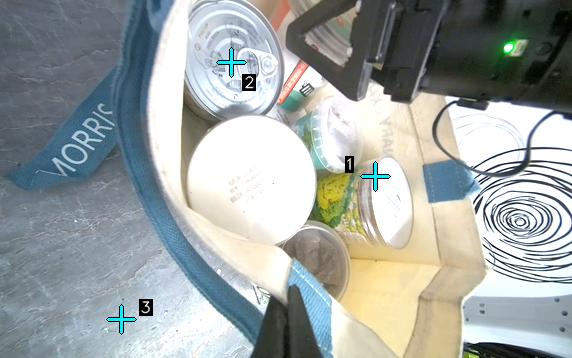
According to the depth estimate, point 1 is 7.2 inches from the camera.
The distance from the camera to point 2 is 5.7 inches.
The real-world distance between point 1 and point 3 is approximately 11.1 inches.
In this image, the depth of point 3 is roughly 7.9 inches.
